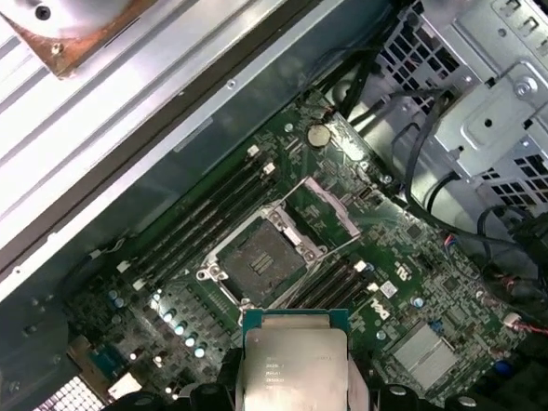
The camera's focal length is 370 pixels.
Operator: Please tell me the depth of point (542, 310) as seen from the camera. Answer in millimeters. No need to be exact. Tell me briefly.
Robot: Close to 324 mm.
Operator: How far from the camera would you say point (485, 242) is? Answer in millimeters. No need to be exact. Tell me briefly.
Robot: Close to 329 mm.
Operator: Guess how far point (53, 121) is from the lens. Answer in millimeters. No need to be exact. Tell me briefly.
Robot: 350 mm, roughly.
